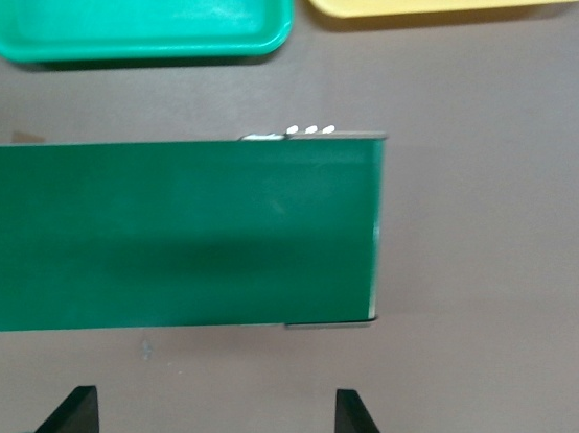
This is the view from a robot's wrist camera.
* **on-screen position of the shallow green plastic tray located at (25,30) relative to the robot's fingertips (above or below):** above
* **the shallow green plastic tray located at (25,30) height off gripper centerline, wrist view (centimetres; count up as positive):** +22.8
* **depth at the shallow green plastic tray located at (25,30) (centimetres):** 34.5
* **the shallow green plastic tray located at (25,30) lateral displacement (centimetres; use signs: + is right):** -17.8
